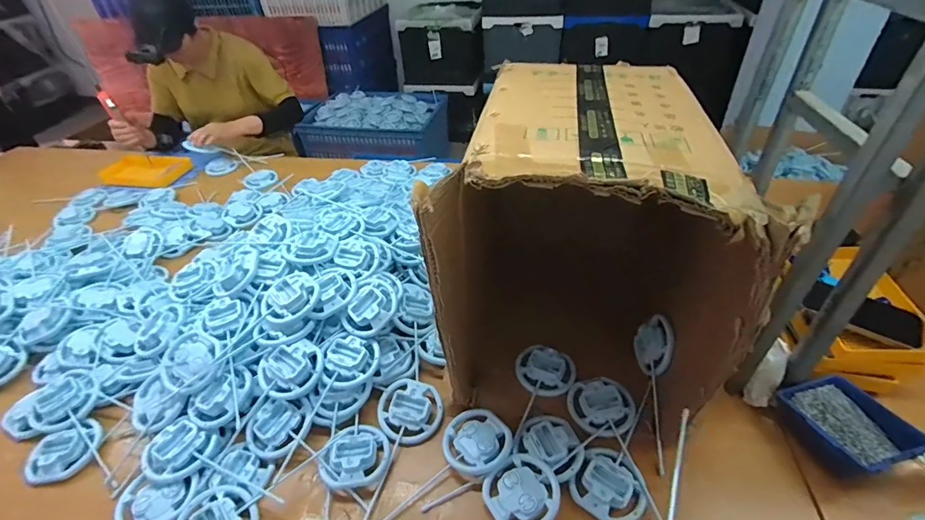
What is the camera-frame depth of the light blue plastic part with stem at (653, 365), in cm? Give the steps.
Opposite edges: (669, 321), (658, 470)
True size parallel to the image plane: about 23.5 cm
Size in pixels = sqrt((669 - 658)^2 + (470 - 321)^2) = 149 px
Focal length: about 430 px
Depth = focal length * true size / size in pixels = 430 * 23.5 / 149 = 67.8 cm
